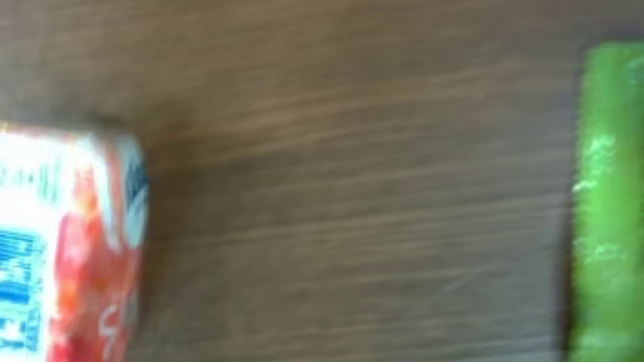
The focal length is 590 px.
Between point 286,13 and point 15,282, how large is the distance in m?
0.10

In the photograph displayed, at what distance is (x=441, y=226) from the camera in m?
0.17

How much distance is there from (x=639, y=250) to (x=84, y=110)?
5.94 inches

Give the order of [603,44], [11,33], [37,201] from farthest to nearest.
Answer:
[603,44], [11,33], [37,201]

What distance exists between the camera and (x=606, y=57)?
168 millimetres

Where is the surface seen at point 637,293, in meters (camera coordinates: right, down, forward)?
(0.083, 0.030, 0.166)

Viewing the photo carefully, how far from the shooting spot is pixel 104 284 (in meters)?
0.11

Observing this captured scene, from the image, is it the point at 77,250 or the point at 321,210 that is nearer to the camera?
the point at 77,250

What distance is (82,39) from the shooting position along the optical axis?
151mm

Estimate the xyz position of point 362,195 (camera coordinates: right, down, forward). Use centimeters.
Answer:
(1.1, 0.4, 16.6)

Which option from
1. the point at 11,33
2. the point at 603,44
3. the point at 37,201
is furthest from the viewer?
the point at 603,44

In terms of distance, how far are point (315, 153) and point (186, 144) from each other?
0.115 ft

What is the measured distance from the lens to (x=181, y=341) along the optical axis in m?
0.16

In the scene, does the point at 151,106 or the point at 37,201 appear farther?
the point at 151,106

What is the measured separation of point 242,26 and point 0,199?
3.12 inches

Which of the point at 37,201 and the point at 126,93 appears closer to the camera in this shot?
the point at 37,201

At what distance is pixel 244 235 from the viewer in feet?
0.53

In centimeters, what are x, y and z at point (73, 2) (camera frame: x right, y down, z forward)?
(-6.5, -4.6, 15.0)

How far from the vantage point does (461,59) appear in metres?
0.17

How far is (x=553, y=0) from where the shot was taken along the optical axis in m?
0.17

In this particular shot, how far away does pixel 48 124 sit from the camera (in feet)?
0.50

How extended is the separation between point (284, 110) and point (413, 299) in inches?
2.55
